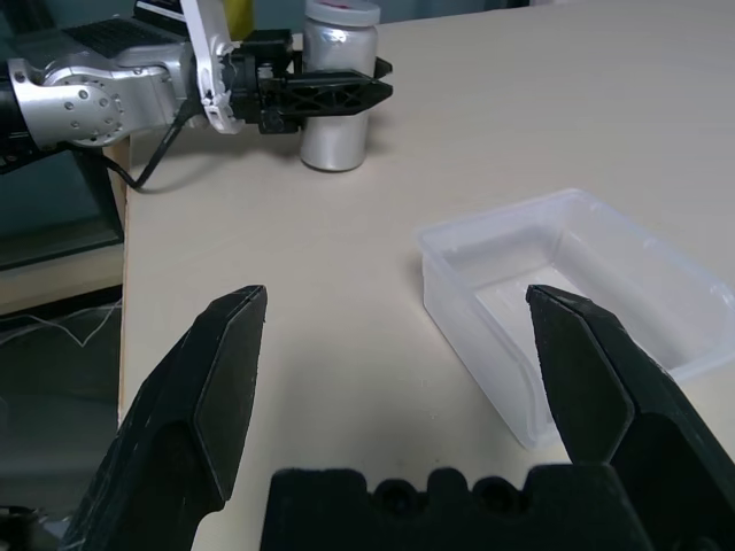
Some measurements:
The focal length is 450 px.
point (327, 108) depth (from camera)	32.0 centimeters
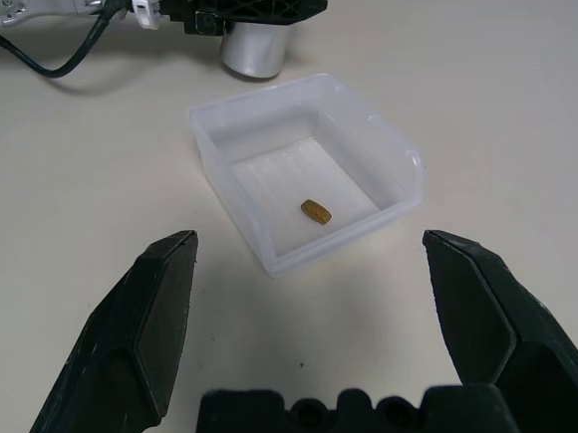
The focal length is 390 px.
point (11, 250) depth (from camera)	20.3 centimeters
